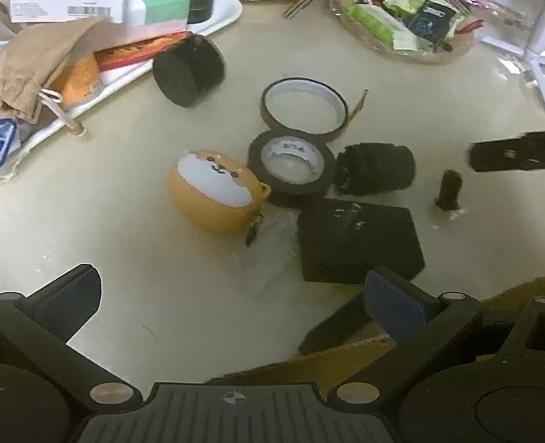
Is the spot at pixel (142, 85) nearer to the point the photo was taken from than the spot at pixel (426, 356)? nope
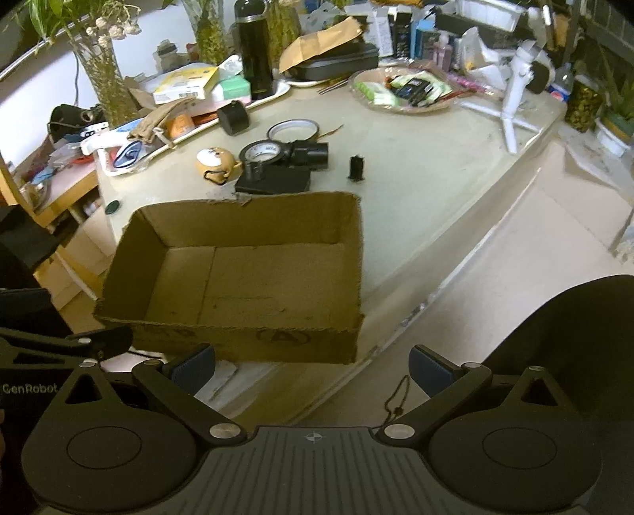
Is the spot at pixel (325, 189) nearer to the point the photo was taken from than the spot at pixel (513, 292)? yep
